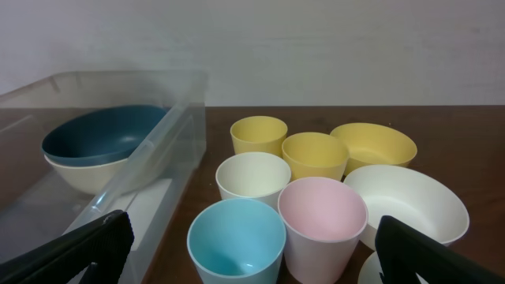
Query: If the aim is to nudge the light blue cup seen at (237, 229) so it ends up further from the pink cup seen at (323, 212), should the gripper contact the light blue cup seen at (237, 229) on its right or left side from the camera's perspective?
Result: right
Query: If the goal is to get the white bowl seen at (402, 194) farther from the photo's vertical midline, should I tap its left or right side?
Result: left
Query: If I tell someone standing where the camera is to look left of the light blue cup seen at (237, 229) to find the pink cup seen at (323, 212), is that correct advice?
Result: no
